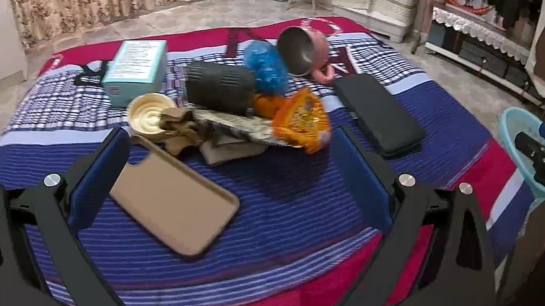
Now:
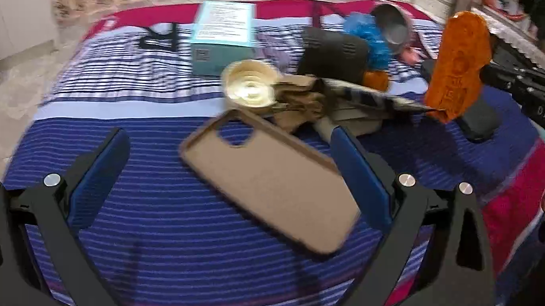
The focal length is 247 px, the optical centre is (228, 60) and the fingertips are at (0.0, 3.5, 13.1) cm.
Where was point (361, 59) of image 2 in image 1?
[245, 88]
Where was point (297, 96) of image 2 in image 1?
[178, 125]
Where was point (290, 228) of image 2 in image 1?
[164, 232]
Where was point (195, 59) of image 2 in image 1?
[111, 94]
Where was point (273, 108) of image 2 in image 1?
[166, 134]
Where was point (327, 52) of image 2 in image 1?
[207, 85]
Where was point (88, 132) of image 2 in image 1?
[33, 155]
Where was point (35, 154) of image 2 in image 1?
out of view
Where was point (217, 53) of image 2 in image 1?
[125, 89]
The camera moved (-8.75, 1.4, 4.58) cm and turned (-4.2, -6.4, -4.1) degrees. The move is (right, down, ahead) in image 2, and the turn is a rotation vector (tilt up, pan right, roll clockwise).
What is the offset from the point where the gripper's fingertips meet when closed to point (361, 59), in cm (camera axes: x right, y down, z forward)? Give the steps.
In image 1: (245, 88)
Lens distortion: too large to triangulate
Depth by eye ≈ 21.2 cm
Right of the camera ≈ 12.7 cm
Down from the camera ≈ -0.1 cm
From the fingertips = (right, down, depth) − fingertips = (12.7, -0.1, 21.2) − (0.0, 3.5, 13.1) = (12.7, -3.6, 8.1) cm
Is that point where the fingertips would close? no
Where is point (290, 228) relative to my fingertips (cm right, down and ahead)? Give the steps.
In image 1: (164, 232)
Lens distortion: too large to triangulate
Depth by eye ≈ 13.6 cm
Right of the camera ≈ 4.2 cm
Down from the camera ≈ 11.5 cm
From the fingertips = (right, down, depth) − fingertips = (4.2, 11.5, 13.6) − (0.0, 3.5, 13.1) = (4.2, 8.0, 0.5) cm
Is that point where the fingertips would close? no
